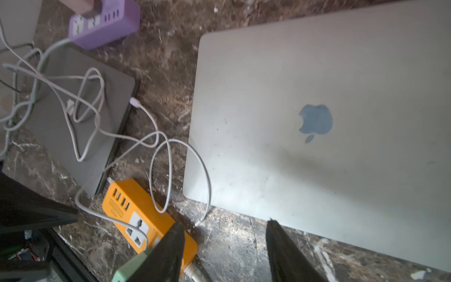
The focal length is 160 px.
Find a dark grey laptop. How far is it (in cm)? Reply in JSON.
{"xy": [55, 131], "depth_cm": 33.9}
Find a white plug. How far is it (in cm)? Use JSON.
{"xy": [135, 102], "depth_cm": 26.3}
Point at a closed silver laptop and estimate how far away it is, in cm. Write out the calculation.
Pixel: (316, 117)
Edge pixels: (319, 16), (319, 235)
Size in the image = 235 − 16 = 219 px
Real size ≈ 21.0 cm
Distance from the camera = focal length × real size ÷ size in the image = 160 × 21.0 ÷ 219 = 15.3 cm
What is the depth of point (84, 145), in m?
0.300
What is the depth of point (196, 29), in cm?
24.1
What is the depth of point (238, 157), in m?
0.188
